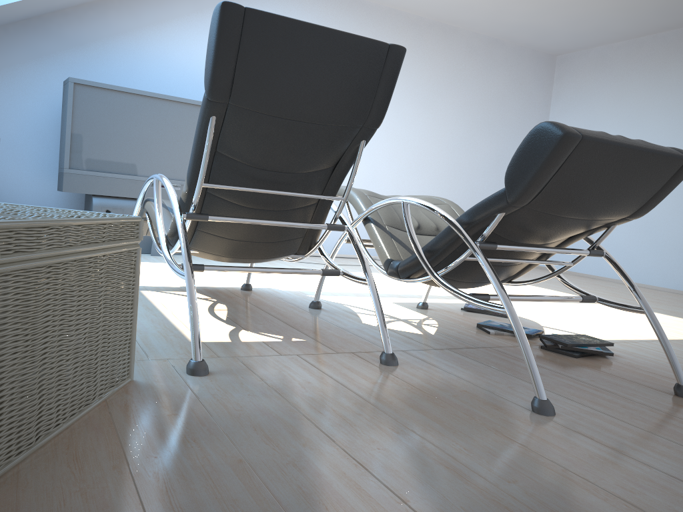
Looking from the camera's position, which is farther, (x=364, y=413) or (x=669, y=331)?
(x=669, y=331)

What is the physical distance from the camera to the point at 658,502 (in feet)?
4.42

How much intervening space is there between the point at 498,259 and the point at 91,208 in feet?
12.9

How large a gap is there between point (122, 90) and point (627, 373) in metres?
4.50

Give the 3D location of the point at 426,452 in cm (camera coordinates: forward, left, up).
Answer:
(150, -22, -50)

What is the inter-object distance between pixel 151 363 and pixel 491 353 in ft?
4.92

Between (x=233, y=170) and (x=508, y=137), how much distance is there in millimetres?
6265

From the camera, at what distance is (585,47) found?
7644mm

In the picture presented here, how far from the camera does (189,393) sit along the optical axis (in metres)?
1.77

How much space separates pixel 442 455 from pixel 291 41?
1.46 meters

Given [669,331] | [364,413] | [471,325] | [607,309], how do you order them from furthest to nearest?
[607,309] > [669,331] > [471,325] > [364,413]

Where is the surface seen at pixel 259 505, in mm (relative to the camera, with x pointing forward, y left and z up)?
(1165, 162, -490)

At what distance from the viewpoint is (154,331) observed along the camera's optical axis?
8.21ft

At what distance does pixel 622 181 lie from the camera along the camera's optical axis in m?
2.18

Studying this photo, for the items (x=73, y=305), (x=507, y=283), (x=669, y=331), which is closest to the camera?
(x=73, y=305)

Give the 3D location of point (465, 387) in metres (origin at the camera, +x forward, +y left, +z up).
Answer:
(2.12, -0.44, -0.47)

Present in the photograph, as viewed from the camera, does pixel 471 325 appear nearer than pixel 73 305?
No

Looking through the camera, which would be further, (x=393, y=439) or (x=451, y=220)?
(x=451, y=220)

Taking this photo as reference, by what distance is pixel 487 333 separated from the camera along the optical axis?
3172mm

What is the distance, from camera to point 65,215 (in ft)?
5.00

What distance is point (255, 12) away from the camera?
2005mm

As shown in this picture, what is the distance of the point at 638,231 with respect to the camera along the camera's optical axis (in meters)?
6.94

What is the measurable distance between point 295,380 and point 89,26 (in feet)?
15.6
